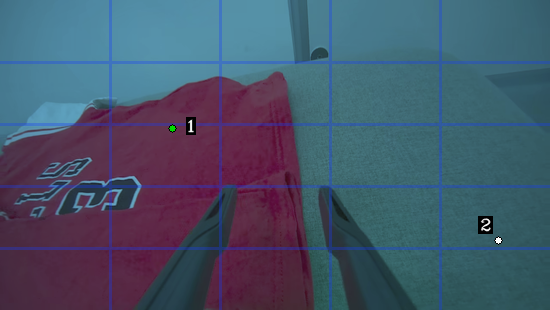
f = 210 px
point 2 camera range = 128 millimetres.
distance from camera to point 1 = 234 millimetres.
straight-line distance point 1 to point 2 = 293 millimetres.
